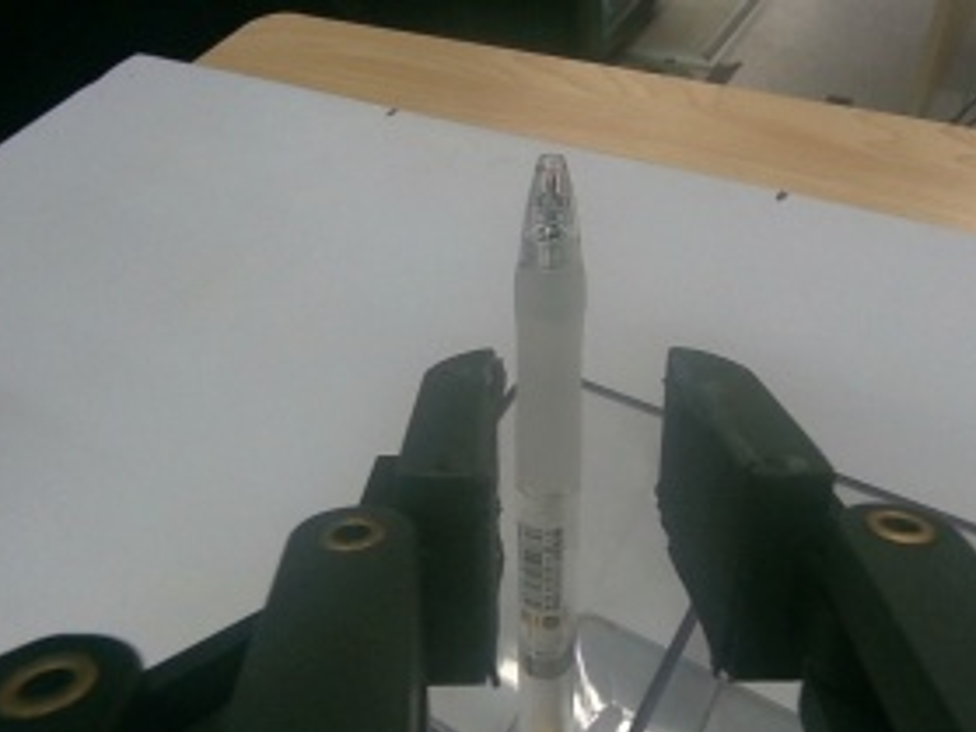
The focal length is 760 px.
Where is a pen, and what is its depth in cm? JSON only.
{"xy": [543, 457], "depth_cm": 13.0}
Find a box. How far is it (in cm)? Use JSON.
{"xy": [697, 698], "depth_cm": 19.5}
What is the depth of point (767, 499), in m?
0.080
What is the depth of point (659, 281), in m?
0.289
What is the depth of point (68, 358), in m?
0.305
